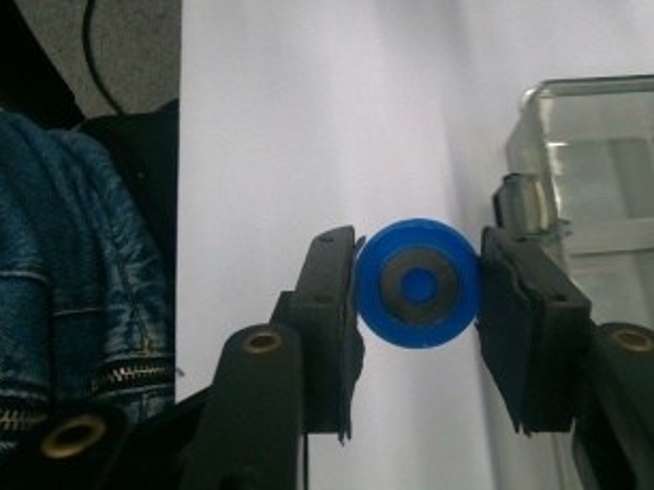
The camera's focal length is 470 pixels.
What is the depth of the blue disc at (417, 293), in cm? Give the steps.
True span ≈ 2.4 cm
Opposite edges: (417, 219), (417, 347)
Span in the image = 347 − 219 = 128 px
Distance = focal length × true span ÷ span in the image = 470 × 2.4 ÷ 128 = 8.8 cm
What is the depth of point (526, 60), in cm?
20.0
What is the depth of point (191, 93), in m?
0.193
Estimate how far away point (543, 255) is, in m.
0.083
